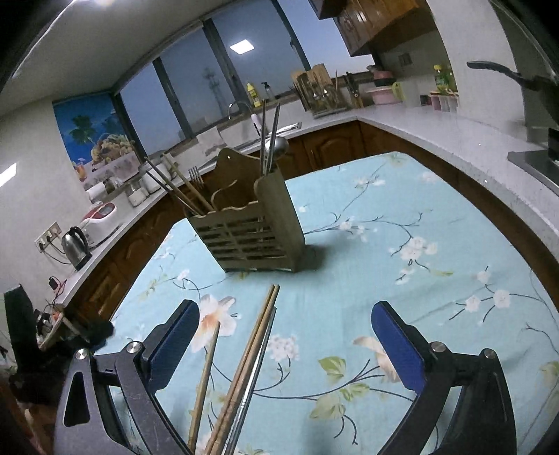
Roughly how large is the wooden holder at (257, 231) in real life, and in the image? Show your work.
True size ≈ 15.0 cm
Edge pixels: (211, 200), (304, 243)
Size in pixels = √((304 − 211)² + (243 − 200)²) = 102 px
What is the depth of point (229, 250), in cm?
32.5
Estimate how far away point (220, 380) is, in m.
0.197
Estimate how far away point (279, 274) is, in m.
0.311
